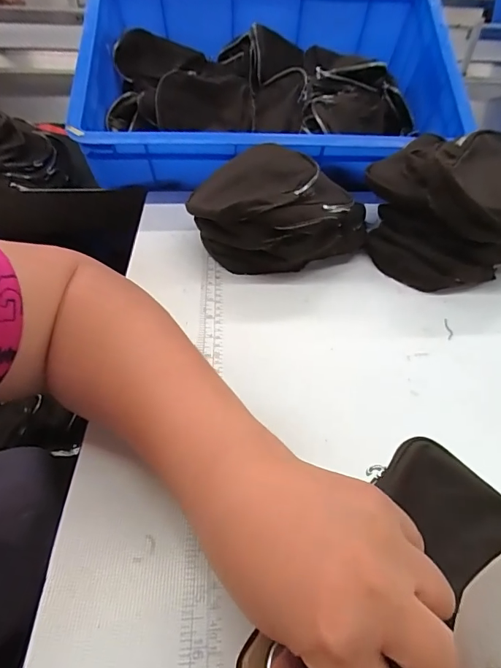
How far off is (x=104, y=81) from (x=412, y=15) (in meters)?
0.530

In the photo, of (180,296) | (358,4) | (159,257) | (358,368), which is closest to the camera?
(358,368)

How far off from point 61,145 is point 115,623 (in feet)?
2.178

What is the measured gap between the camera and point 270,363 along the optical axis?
392 mm

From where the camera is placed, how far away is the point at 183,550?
270mm

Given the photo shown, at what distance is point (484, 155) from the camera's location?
45.6 centimetres

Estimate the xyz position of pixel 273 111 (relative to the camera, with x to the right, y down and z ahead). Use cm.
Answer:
(3.5, -32.9, 62.0)

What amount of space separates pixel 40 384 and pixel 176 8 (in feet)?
2.300

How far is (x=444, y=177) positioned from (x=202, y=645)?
0.435 m

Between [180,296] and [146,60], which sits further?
[146,60]

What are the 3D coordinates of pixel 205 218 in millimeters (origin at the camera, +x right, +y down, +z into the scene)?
(-46, -123, 453)

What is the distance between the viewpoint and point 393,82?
2.189 ft

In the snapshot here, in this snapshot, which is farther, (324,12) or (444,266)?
(324,12)

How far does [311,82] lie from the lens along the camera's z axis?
2.116 feet

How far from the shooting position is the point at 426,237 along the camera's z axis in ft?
1.513

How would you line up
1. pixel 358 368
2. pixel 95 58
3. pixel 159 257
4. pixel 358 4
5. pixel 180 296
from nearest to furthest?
pixel 358 368
pixel 180 296
pixel 159 257
pixel 95 58
pixel 358 4

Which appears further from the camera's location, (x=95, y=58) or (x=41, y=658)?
(x=95, y=58)

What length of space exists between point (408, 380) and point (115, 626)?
26.9 centimetres

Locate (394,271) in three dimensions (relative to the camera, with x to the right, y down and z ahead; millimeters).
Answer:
(158, -69, 461)

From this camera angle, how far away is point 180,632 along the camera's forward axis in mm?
242

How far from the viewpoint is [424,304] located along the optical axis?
1.416 feet

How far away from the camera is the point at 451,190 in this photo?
16.74 inches

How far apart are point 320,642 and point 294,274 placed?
346mm
